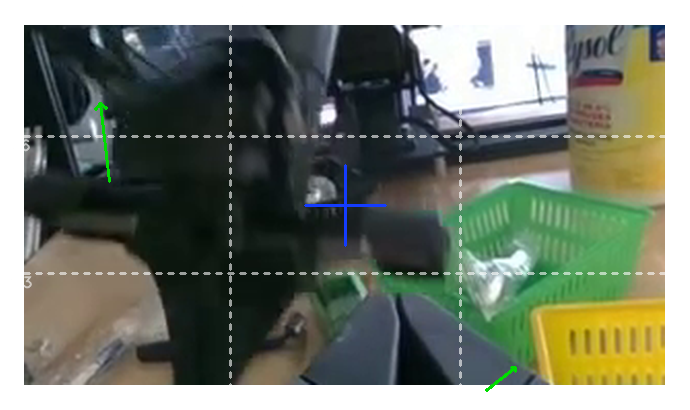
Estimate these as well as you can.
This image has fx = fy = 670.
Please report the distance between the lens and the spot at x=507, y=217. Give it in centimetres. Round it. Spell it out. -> Forty-nine centimetres
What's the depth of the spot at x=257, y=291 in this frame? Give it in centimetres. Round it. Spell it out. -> Twenty-six centimetres
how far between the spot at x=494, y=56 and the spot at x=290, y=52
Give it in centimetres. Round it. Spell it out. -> Three hundred centimetres
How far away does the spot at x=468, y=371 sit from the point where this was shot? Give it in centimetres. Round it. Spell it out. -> Eight centimetres
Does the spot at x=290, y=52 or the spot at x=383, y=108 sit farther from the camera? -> The spot at x=383, y=108
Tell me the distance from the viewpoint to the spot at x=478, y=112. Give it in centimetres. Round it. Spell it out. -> Eighty-two centimetres
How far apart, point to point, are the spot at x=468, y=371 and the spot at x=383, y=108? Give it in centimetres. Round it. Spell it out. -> Sixty-five centimetres
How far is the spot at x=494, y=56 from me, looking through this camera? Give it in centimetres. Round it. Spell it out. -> Three hundred eleven centimetres
